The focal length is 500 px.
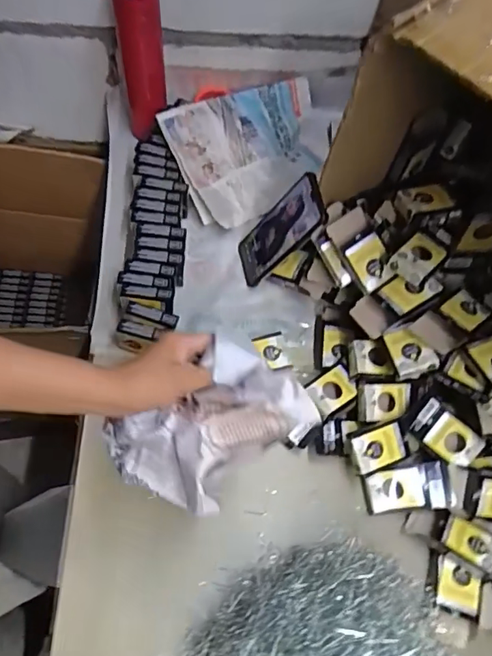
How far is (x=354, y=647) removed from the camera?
1.380 feet

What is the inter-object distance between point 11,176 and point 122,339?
0.485m

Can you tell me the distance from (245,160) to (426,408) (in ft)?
1.536

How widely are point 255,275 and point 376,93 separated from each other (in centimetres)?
26.9

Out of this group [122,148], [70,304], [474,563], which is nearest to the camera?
[474,563]

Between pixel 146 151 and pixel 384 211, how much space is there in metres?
0.364

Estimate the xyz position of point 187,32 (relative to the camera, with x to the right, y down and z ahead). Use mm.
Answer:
(-98, -452, 843)

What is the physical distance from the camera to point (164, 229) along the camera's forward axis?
72.5cm

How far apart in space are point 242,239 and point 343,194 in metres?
0.158

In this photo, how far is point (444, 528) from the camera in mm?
591

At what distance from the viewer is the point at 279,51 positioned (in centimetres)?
87.0

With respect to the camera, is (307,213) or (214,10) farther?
(214,10)

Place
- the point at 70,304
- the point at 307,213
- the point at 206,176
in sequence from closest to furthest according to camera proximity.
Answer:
the point at 307,213 → the point at 206,176 → the point at 70,304

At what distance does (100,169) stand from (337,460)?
64.5 centimetres

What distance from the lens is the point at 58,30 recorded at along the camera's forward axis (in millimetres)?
801

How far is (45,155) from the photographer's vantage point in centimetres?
89.6

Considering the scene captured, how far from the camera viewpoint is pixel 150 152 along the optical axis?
2.593 ft

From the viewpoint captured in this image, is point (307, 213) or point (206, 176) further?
point (206, 176)

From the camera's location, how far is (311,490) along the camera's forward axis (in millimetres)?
619

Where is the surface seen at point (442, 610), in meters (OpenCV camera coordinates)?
(0.222, 0.324, 0.551)

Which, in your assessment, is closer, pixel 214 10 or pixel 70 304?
pixel 214 10

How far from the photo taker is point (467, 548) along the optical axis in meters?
0.577

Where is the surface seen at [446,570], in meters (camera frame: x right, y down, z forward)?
(0.234, 0.289, 0.576)
